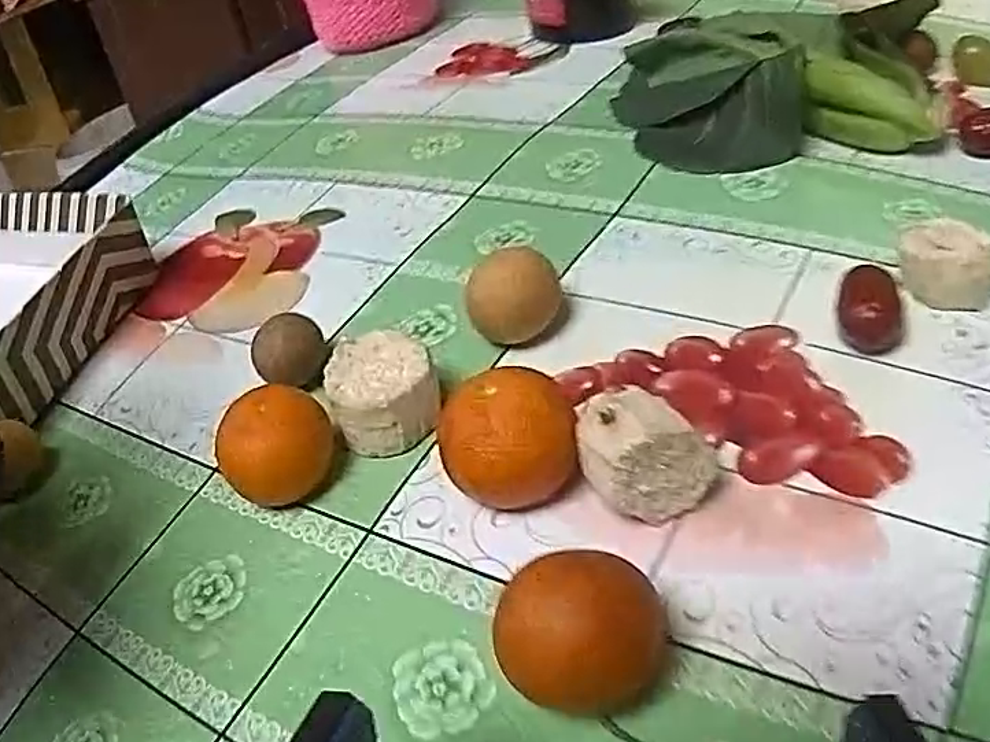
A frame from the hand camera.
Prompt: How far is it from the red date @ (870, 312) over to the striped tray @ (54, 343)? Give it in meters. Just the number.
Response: 0.258

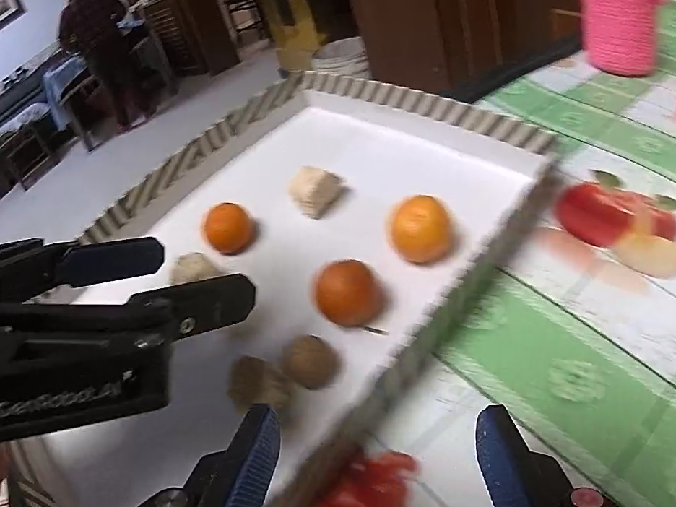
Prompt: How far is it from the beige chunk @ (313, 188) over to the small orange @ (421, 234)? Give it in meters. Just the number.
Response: 0.074

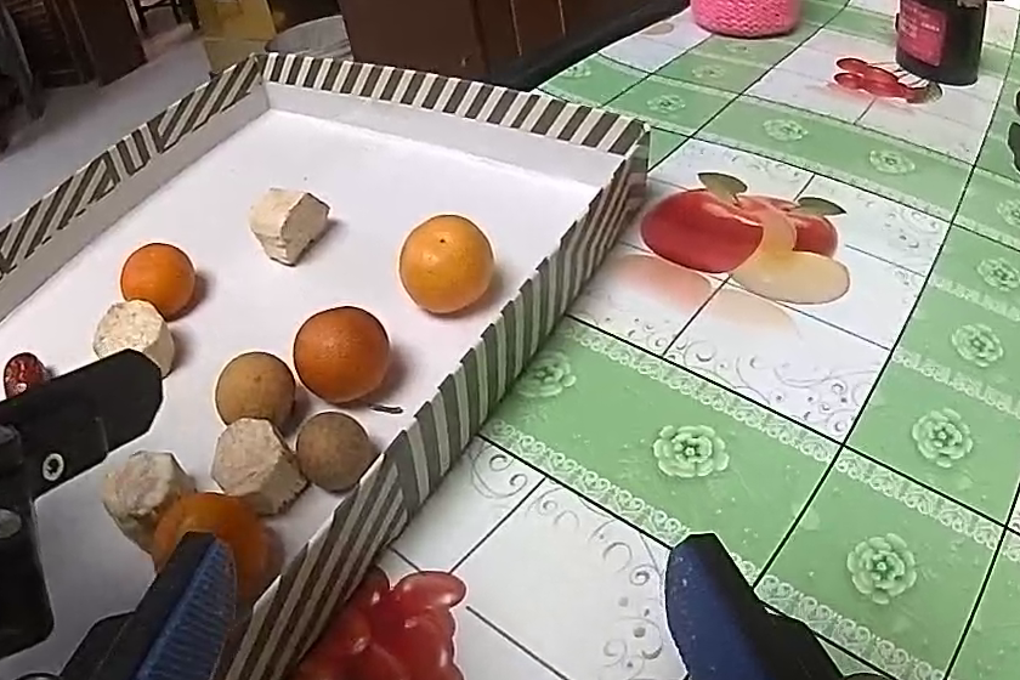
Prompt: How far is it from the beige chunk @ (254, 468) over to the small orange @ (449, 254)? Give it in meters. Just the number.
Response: 0.096

